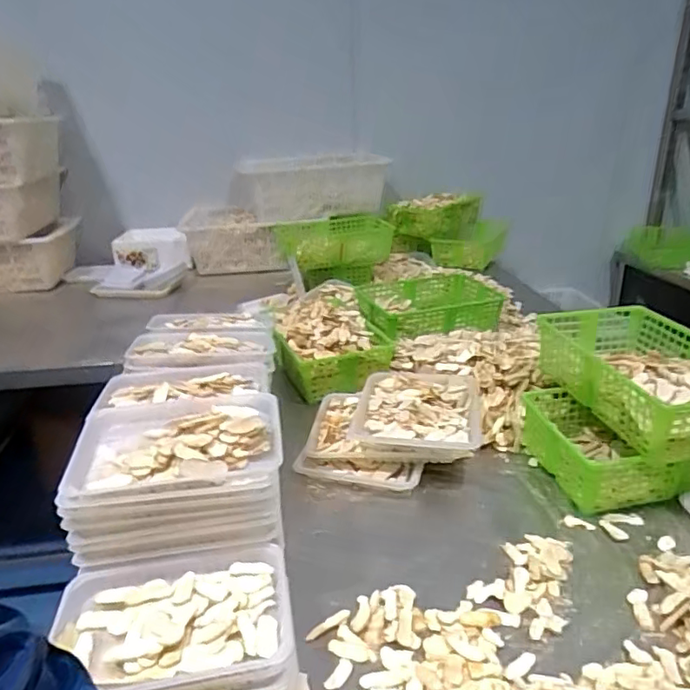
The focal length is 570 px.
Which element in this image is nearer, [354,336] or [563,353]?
[563,353]

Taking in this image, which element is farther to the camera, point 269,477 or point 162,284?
point 162,284

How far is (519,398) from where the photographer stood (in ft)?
3.404

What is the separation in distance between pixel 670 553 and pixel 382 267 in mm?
1320

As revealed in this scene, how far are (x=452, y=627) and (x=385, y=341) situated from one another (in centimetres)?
65.0

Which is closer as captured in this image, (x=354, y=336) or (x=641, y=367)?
(x=641, y=367)

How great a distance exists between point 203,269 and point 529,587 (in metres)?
1.750

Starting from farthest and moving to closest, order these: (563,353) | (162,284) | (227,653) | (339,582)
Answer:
(162,284) → (563,353) → (339,582) → (227,653)

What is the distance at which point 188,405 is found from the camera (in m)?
0.770

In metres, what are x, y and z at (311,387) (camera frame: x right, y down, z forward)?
(-0.068, 0.086, 1.165)

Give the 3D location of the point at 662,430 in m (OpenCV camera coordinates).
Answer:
(0.412, 0.111, 0.745)

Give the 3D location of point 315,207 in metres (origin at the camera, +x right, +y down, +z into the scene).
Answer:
(-0.107, -0.505, 2.107)

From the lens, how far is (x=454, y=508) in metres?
0.871

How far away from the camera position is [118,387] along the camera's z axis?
868 millimetres

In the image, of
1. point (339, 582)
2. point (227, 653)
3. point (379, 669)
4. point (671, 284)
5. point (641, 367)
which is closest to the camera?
point (227, 653)

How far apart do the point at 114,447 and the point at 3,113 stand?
57.30 inches

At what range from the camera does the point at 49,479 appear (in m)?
1.805

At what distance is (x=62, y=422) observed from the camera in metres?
1.844

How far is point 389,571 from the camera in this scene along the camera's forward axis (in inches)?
29.47

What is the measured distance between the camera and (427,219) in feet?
6.797

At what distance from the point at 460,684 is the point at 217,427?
15.08 inches

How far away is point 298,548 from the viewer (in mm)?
781

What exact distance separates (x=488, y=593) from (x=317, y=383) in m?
0.562
